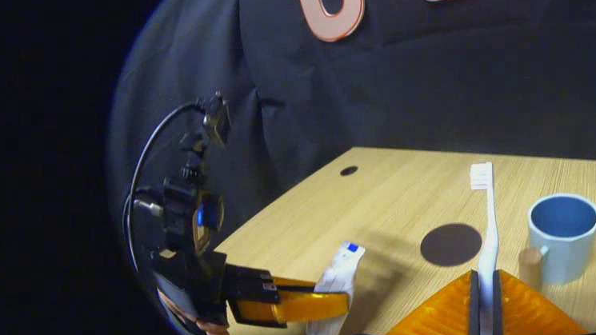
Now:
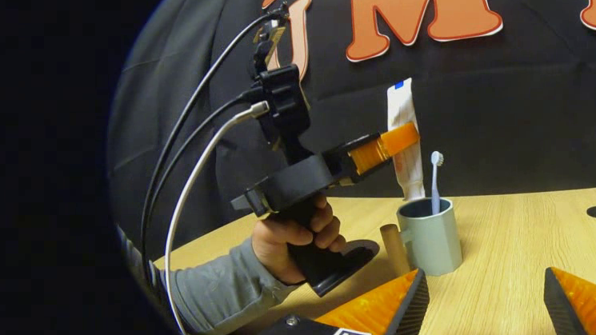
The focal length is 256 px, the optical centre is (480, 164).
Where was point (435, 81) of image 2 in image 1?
[551, 27]
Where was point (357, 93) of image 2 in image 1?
[438, 37]
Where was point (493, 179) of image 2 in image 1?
out of view
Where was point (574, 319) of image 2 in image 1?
on the gripper
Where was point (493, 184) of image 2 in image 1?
out of view
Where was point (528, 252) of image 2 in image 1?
out of view
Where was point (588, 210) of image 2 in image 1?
out of view
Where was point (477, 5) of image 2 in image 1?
out of view
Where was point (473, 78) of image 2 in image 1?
out of view
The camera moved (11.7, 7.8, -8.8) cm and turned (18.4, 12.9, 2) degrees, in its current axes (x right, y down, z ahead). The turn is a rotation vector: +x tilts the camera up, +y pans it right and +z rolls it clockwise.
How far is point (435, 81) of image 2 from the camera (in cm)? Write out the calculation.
In image 1: (551, 27)
Lens distortion: too large to triangulate
Estimated depth: about 51.4 cm
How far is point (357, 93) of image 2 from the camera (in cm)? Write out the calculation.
In image 1: (438, 37)
Lens distortion: too large to triangulate
Estimated depth: about 55.5 cm
